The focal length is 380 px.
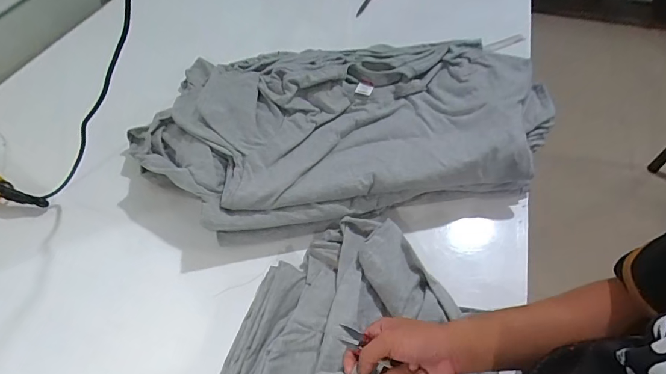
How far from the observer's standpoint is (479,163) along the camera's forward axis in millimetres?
622

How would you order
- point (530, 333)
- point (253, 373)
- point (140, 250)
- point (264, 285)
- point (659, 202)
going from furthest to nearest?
1. point (659, 202)
2. point (140, 250)
3. point (264, 285)
4. point (253, 373)
5. point (530, 333)

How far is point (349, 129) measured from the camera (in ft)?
2.309

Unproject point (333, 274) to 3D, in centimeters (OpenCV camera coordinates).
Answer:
(0.0, 13.4, 58.7)

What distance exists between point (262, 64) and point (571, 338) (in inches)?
26.20

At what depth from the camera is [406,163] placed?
648 mm

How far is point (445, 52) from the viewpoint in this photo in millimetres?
720

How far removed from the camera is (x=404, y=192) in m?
0.634

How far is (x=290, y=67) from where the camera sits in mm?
740

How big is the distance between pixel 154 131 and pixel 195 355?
407 mm

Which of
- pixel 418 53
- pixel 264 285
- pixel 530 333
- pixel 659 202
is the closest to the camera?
pixel 530 333

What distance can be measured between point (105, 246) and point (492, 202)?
68.3 cm

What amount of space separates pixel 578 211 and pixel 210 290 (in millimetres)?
1846

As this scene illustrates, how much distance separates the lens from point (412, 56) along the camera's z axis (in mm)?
737

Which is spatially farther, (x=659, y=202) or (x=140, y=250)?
(x=659, y=202)

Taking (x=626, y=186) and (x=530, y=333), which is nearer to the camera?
(x=530, y=333)

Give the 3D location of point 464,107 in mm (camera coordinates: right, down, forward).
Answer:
(235, -141, 684)

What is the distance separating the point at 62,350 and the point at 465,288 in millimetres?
618

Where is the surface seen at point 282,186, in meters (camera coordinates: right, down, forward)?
(-0.082, 0.000, 0.620)

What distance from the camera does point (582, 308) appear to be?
0.423m

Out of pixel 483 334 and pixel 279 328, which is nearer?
pixel 483 334

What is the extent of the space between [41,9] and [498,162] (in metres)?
1.372

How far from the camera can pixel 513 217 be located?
672 millimetres
